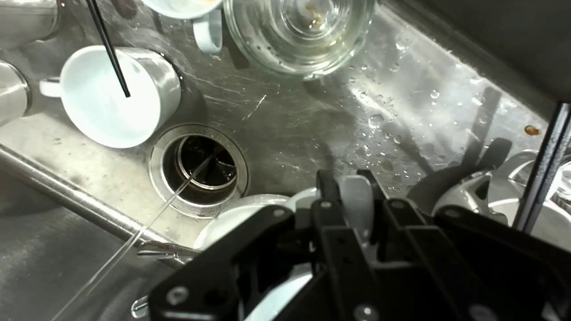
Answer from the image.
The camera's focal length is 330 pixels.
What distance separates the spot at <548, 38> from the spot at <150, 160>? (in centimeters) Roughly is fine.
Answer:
Roughly 40 cm in a straight line.
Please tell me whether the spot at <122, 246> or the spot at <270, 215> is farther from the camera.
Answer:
The spot at <122, 246> is farther.
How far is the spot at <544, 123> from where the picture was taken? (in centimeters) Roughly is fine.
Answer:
The spot at <544, 123> sits about 31 cm away.
